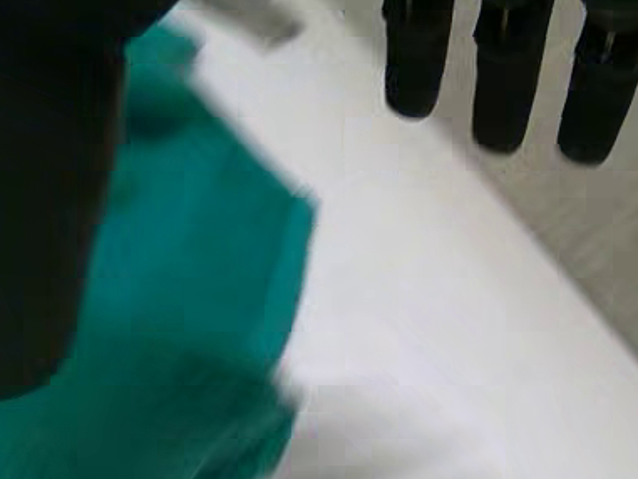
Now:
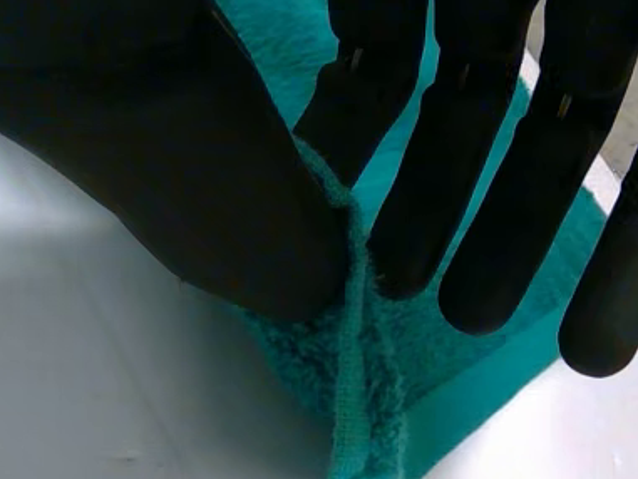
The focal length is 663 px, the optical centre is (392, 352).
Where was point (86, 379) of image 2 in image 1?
out of view
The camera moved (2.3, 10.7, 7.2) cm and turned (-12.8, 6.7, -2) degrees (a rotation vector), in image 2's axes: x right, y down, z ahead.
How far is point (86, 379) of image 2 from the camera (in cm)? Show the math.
Same point in image 1: out of view, so can't triangulate
Depth by eye ≈ 12.0 cm
